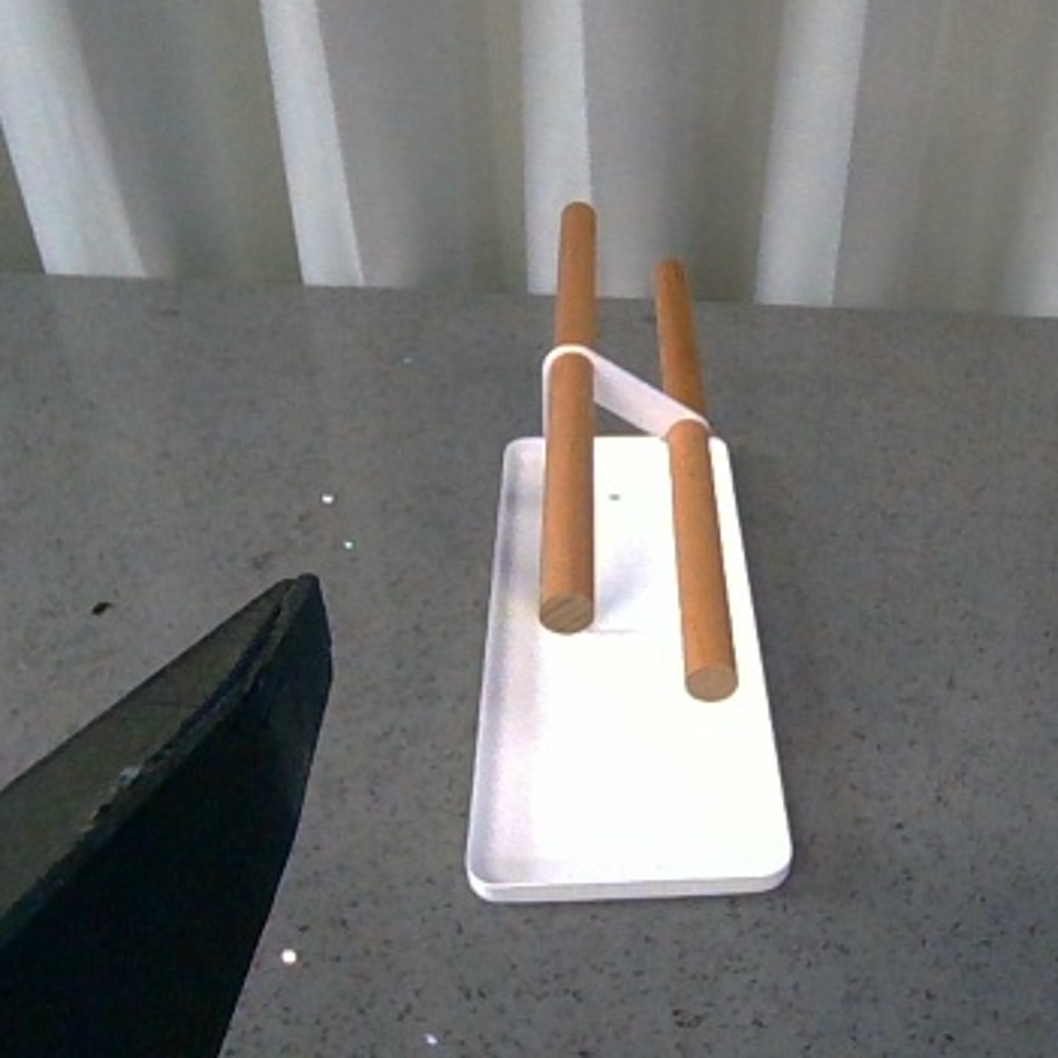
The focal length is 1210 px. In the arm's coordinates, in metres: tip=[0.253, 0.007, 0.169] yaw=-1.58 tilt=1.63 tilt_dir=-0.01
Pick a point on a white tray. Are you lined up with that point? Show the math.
White tray: pixel (619, 788)
Going straight down, the gripper lands: below the image
Error right in the image ≈ -0.028 m
Error up in the image ≈ 0.228 m
Image right, in the arm's axes = (cos(yaw), sin(yaw)) = (cos(-1.58), sin(-1.58)) = (-0.009, -1.000)
Image up, in the arm's axes = (-sin(yaw), cos(yaw)) = (1.000, -0.009)
Move = error right * image right + error up * image up = -0.028 * (-0.009, -1.000) + 0.228 * (1.000, -0.009) = (0.228, 0.026) m
Goal = tip + move = (0.253, 0.007) + (0.228, 0.026) = (0.481, 0.033) m
Length of the move = sqrt(0.228^2 + 0.026^2) = 0.229 m
Lined up (within 0.02 m)? 0.229 >= 0.02, so no
